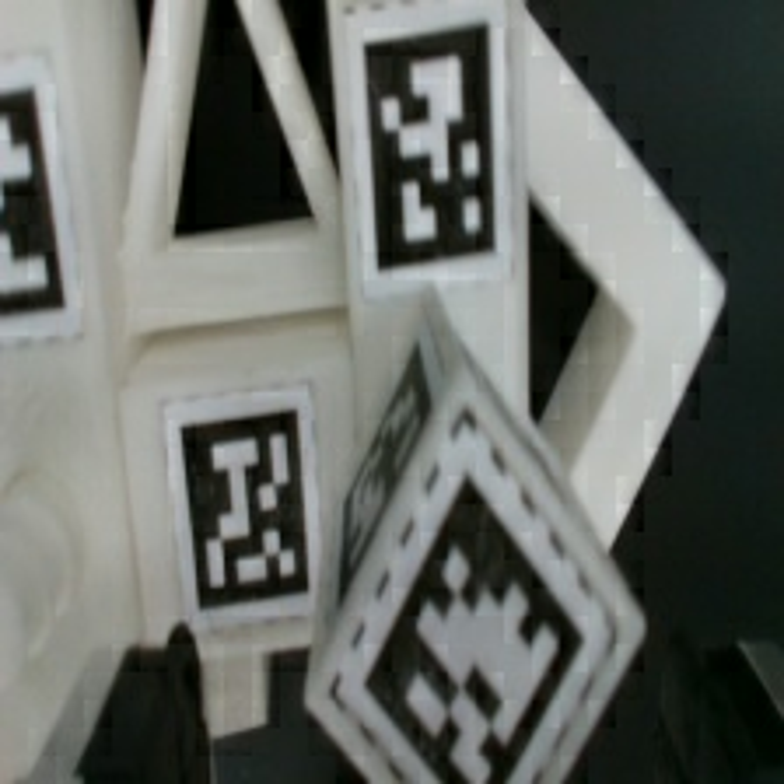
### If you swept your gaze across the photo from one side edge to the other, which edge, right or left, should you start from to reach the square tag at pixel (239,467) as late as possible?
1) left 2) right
2) right

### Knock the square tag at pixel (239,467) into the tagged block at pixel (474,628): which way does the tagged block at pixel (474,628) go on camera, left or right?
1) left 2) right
2) right

